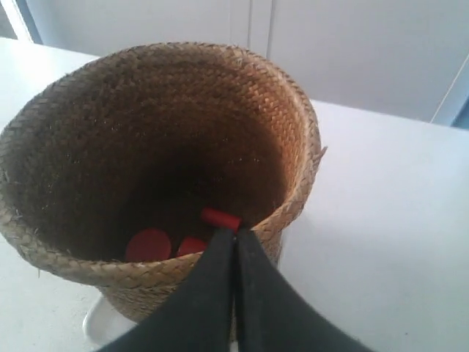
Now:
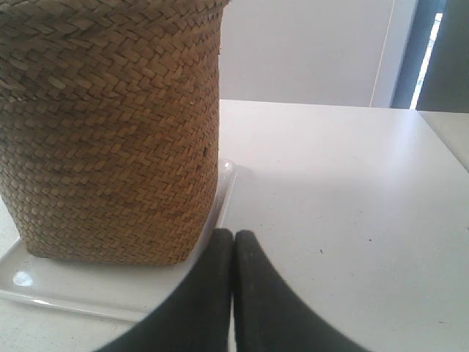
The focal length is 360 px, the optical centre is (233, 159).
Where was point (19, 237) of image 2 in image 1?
hidden
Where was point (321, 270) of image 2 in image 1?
out of view
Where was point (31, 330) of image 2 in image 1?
out of view
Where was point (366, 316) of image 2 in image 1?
out of view
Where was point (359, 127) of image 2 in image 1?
[429, 170]
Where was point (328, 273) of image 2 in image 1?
out of view
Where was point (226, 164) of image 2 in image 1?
hidden
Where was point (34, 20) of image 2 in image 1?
[137, 287]
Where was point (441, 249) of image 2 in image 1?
out of view
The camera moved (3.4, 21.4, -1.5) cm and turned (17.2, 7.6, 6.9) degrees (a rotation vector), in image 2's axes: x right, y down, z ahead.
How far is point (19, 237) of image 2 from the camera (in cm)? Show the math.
Same point in image 1: hidden, so can't triangulate
Depth ≈ 37.9 cm
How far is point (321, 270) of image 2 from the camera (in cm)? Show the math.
Same point in image 1: out of view, so can't triangulate
Depth ≈ 33.6 cm
